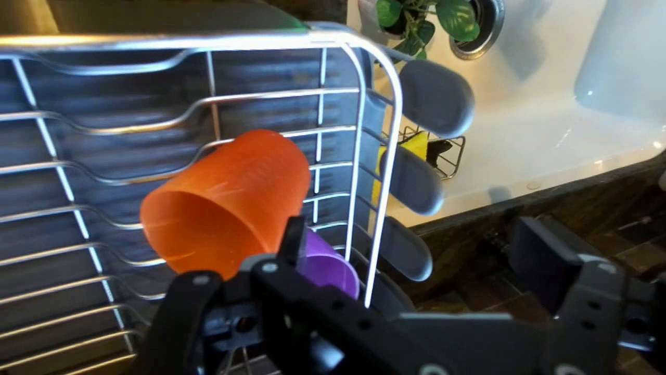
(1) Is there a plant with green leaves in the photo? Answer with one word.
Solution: Yes
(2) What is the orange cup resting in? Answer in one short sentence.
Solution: The orange cup is in a wire dish rack.
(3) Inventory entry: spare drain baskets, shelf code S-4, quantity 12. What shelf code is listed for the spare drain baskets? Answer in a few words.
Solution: S-4
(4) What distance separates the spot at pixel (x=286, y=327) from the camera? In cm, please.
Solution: ~10 cm
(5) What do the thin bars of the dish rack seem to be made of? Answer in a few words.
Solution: Shiny metal wire
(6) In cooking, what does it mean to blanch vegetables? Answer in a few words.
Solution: Boil briefly, then cool quickly
